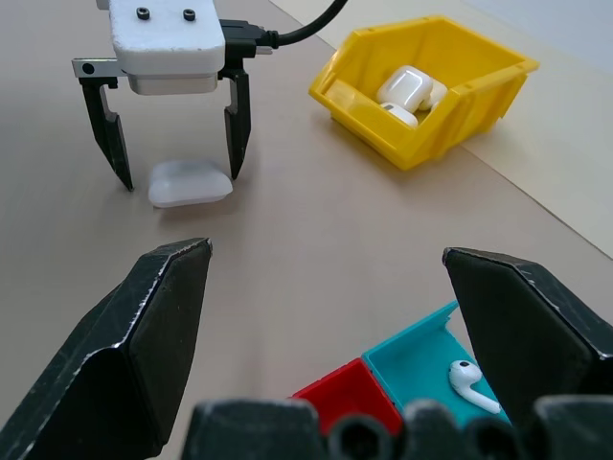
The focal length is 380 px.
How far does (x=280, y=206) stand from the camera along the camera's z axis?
0.907 feet

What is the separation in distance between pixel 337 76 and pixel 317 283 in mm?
199

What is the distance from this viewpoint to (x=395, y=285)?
0.803 feet

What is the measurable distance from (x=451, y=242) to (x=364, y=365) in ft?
0.511

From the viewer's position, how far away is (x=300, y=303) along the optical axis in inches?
8.88

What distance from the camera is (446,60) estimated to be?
399 millimetres

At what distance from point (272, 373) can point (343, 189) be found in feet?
0.516

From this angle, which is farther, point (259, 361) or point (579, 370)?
point (259, 361)

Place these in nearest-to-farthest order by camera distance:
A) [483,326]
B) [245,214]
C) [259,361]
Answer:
[483,326], [259,361], [245,214]

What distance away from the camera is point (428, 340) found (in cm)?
20.4

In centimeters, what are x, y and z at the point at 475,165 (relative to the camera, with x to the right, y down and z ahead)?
(16.3, -6.1, 35.0)

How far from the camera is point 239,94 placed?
0.805 ft

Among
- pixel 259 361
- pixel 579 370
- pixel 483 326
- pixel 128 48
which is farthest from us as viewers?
pixel 259 361

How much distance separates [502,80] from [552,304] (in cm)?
30.4

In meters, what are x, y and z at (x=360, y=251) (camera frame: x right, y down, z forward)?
(0.041, 0.015, 0.260)

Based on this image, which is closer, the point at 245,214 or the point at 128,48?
the point at 128,48

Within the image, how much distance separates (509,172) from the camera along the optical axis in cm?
35.0

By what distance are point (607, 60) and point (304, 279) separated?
62.0 cm

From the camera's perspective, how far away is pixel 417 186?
0.316m

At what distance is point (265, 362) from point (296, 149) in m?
0.190

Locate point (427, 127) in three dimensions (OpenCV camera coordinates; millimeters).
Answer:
(97, -78, 286)

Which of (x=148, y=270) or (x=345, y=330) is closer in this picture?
(x=148, y=270)

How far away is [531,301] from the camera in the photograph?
0.222ft
